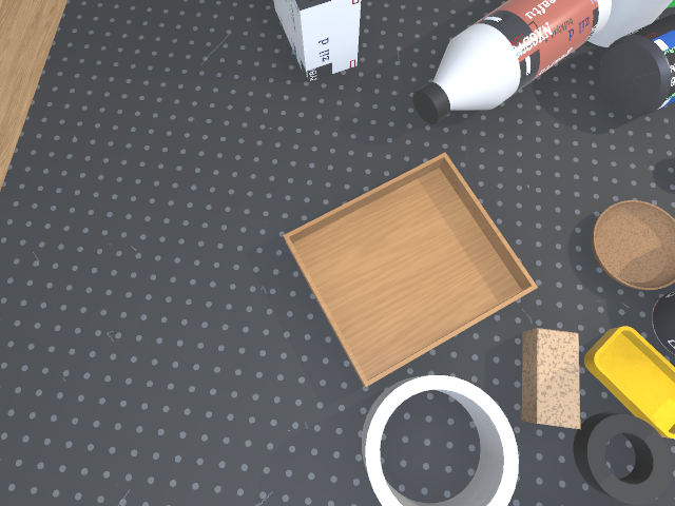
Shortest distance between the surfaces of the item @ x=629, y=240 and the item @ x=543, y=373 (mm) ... 59
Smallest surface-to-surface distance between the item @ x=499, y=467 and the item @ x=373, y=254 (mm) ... 9
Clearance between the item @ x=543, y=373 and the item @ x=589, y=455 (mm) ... 11
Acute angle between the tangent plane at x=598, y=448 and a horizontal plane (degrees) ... 0
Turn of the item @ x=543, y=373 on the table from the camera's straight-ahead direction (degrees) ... 7
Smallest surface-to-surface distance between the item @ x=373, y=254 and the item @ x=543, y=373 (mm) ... 23
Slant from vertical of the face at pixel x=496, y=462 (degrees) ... 0
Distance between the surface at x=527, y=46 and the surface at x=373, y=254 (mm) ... 197
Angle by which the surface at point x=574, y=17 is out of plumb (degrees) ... 52
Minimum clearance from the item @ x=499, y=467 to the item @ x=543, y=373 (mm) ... 24
